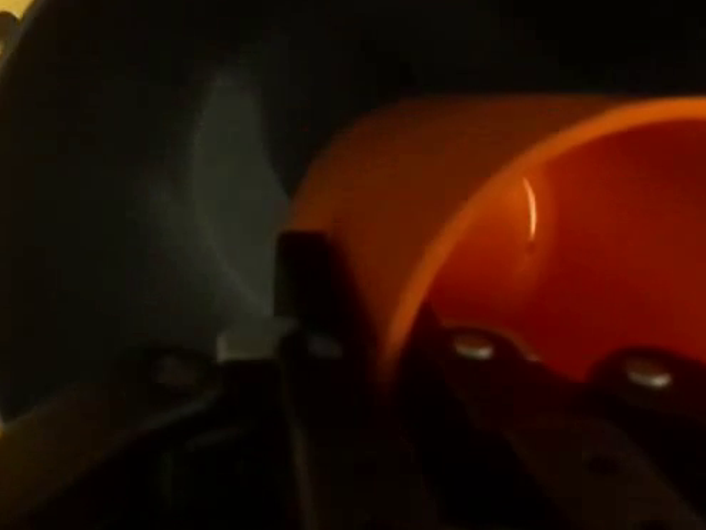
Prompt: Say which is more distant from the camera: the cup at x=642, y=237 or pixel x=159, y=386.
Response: The cup at x=642, y=237

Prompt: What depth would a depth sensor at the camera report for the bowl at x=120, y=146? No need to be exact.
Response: Roughly 22 cm

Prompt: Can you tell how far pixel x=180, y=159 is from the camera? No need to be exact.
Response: Roughly 24 cm

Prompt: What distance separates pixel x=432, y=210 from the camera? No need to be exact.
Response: Roughly 14 cm

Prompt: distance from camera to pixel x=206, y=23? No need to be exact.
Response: Roughly 22 cm

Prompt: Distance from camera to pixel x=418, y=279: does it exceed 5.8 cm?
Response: Yep

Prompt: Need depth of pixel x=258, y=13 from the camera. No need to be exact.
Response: Roughly 23 cm

